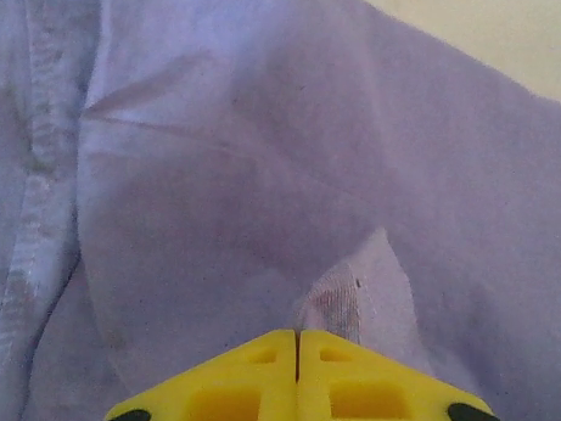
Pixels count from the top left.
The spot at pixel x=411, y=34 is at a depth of 212 millimetres.
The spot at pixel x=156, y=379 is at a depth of 166 millimetres.
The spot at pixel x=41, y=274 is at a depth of 155 millimetres.
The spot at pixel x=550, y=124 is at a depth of 255 millimetres.
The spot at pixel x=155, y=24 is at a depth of 161 millimetres.
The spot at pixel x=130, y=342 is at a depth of 165 millimetres.
